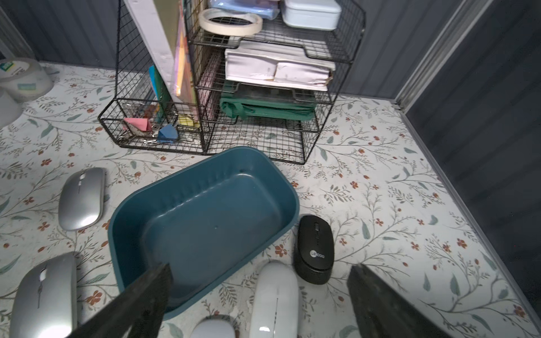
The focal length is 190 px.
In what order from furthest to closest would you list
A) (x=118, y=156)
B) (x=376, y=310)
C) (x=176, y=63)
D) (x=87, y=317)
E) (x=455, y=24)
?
1. (x=455, y=24)
2. (x=118, y=156)
3. (x=176, y=63)
4. (x=87, y=317)
5. (x=376, y=310)

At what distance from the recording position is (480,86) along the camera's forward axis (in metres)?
0.442

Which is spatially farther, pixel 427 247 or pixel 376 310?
pixel 427 247

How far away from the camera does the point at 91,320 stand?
6.2 cm

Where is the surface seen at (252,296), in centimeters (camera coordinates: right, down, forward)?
(-1.7, 17.3, 26.9)

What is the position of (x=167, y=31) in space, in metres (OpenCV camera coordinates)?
(-0.150, -0.194, 0.294)

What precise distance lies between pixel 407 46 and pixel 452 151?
30.2 centimetres

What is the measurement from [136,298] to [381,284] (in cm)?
9.7

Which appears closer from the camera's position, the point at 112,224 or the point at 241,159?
the point at 112,224

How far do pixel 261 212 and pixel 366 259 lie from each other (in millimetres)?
190

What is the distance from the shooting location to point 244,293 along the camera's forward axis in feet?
0.888

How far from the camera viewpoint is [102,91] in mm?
503

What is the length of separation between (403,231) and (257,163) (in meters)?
0.297

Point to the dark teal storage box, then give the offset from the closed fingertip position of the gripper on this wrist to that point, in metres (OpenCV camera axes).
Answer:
(204, 222), offset (-0.101, 0.039, 0.228)

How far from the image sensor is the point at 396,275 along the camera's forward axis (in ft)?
1.003

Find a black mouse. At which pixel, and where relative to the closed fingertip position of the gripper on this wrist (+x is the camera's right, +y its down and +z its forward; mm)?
[314,248], offset (78, 67, 196)

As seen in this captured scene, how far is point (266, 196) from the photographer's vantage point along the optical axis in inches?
14.38

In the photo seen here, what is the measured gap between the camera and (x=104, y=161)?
37.6 centimetres

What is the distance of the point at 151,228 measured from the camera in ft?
1.007
